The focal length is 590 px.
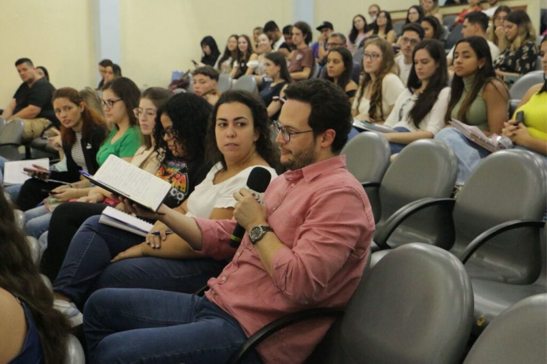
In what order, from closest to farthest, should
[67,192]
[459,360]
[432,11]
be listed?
[459,360] → [67,192] → [432,11]

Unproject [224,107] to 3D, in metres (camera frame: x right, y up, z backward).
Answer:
(-0.19, 0.28, -2.23)

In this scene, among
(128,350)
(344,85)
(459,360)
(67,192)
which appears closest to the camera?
(459,360)

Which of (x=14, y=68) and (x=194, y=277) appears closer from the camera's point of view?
(x=194, y=277)

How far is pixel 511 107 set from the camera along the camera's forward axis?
11.1ft

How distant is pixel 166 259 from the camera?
6.90 feet

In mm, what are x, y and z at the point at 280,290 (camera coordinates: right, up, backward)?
(18, -273, -1486)

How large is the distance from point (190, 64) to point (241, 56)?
1.91 m

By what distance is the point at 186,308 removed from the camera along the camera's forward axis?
5.62 feet

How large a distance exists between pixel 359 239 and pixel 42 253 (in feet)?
5.80

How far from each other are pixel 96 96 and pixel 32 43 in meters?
4.82

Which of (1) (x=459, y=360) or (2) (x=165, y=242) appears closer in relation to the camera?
(1) (x=459, y=360)

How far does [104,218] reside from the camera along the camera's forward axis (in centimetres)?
223

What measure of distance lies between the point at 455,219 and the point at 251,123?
37.3 inches

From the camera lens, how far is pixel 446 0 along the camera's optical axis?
27.8 ft

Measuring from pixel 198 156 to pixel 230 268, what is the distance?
3.23 feet

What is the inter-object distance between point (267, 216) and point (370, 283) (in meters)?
0.36

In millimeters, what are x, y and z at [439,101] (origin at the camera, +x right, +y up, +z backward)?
(999, 483, -3535)

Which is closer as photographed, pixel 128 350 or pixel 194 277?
pixel 128 350

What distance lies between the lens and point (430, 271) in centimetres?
136

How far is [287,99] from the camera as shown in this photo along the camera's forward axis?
172 centimetres

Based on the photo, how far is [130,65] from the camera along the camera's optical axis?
8.96m

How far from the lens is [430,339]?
4.17ft
